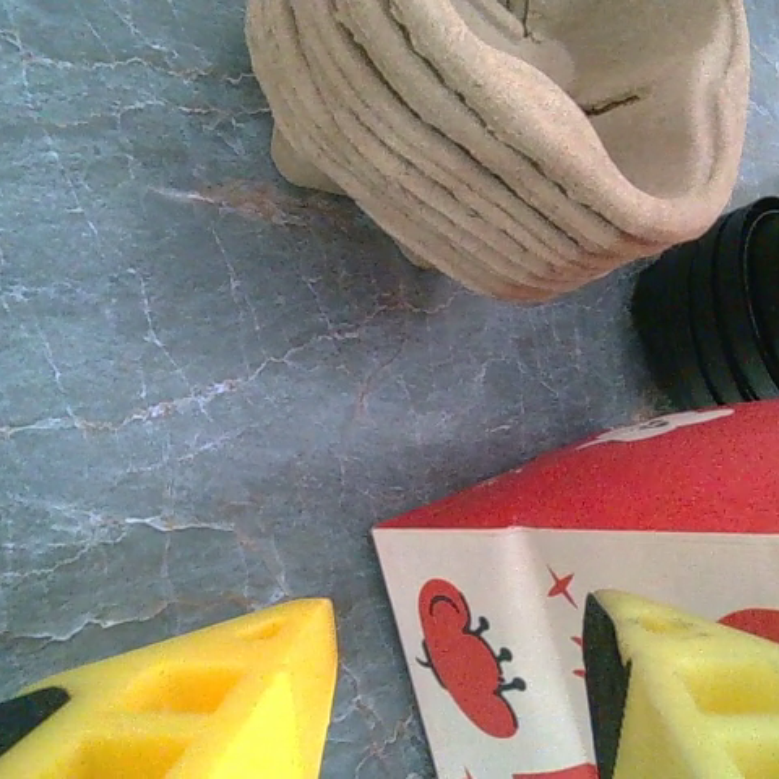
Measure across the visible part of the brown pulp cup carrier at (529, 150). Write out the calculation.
True size: about 11.6 cm
Endpoints: (273, 150), (740, 150)
Size in the image = 740 - 273 = 467 px
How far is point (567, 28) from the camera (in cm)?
17.5
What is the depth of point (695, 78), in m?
0.149
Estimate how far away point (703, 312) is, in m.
0.222
